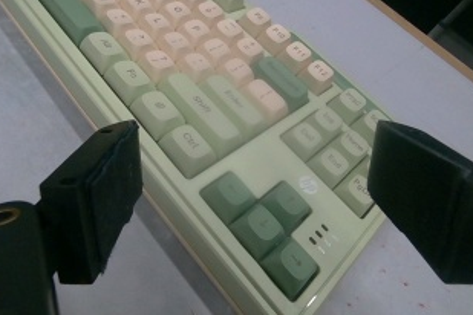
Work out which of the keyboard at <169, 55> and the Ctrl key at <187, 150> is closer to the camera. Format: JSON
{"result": "Ctrl key"}

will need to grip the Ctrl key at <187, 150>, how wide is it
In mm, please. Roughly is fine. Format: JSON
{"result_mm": 16}

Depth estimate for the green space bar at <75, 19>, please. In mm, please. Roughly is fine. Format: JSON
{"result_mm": 175}

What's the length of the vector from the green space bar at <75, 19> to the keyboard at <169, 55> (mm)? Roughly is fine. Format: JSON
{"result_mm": 52}

